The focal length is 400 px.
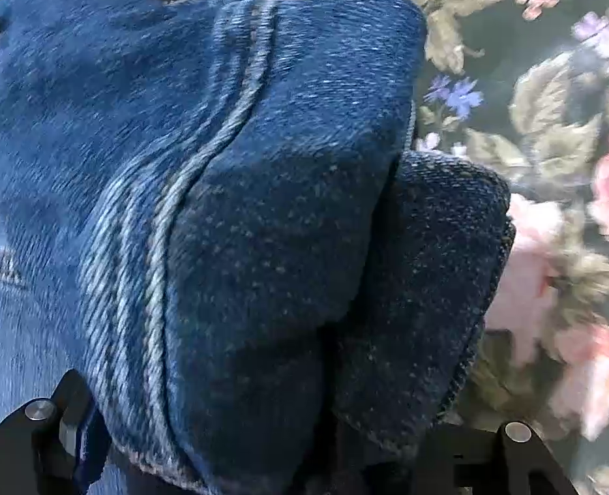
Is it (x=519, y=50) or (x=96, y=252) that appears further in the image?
(x=519, y=50)

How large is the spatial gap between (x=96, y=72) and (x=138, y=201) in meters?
0.040

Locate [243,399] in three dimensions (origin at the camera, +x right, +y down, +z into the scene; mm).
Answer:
(-9, 25, 62)

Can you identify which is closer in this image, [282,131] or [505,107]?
[282,131]

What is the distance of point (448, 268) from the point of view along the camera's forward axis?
67 millimetres

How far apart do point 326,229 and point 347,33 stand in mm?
38

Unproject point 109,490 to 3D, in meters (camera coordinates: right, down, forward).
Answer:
(-0.053, 0.073, 0.091)

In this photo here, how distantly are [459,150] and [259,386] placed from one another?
4.58 inches

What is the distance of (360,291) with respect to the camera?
0.231 feet

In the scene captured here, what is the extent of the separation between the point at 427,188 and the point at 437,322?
23mm

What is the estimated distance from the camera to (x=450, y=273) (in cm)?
6.7

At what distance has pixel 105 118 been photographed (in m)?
0.072

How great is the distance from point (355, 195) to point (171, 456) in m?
0.055

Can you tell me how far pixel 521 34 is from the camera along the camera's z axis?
126 millimetres

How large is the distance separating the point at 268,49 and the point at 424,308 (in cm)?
5.6

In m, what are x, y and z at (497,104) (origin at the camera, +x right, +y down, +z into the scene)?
(0.077, -0.052, 0.134)

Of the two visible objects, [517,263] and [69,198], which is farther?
[517,263]

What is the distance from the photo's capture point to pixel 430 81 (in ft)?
0.499

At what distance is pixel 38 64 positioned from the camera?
74 mm

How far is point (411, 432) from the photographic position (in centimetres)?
6.9

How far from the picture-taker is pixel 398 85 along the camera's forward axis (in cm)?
6.5
